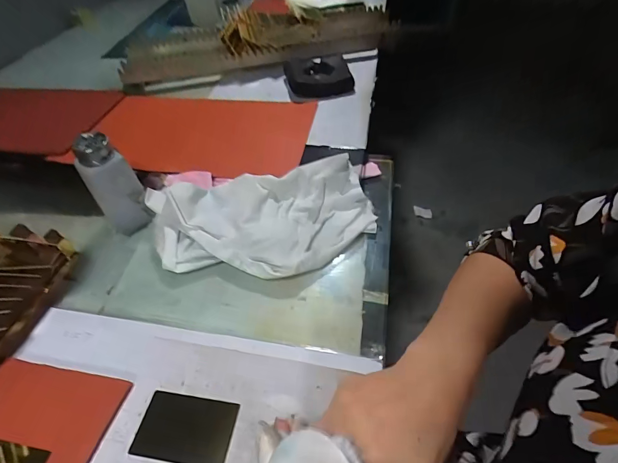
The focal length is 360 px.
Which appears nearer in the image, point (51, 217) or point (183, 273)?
point (183, 273)

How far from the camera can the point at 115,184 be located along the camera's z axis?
1.459ft

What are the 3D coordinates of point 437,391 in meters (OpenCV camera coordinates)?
(0.083, 0.104, 0.232)

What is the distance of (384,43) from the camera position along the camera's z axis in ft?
2.53

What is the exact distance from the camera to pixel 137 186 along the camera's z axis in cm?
46.3

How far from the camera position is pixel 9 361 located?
366 millimetres

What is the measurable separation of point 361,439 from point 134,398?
23.3cm

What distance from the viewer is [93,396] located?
33.9 cm

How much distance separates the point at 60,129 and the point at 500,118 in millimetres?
1012

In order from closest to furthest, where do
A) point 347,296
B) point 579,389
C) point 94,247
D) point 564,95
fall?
point 579,389, point 347,296, point 94,247, point 564,95

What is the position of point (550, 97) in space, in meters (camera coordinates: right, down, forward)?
(0.639, -0.356, 0.951)

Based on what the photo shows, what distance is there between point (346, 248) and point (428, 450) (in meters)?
0.25

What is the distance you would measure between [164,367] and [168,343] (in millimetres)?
26

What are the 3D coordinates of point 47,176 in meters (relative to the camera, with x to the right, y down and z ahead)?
(-0.463, -0.098, 0.638)

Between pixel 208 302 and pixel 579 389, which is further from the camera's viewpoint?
pixel 208 302

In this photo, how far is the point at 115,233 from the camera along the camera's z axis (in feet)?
1.64

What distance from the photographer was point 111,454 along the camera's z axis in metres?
0.31

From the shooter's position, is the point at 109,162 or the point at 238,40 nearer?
the point at 109,162

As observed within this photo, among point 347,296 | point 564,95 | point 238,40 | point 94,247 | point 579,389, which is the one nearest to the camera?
point 579,389

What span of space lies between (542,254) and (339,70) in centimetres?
50.2

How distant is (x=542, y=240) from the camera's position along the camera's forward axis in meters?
0.29

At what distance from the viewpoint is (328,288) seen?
412 mm

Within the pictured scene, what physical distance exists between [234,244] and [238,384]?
162 mm
